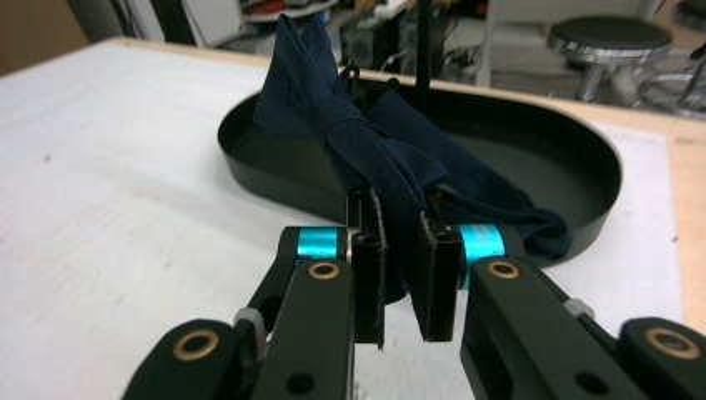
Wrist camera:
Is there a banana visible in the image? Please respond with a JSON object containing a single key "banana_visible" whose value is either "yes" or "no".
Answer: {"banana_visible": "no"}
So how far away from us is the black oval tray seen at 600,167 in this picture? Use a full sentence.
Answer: The distance between the camera and the black oval tray seen at 600,167 comes out to 24.6 cm.
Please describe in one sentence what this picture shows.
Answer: A black robotic gripper holds a dark blue cloth that trails into a black oval tray on a white-covered table, with stools and equipment in the background.
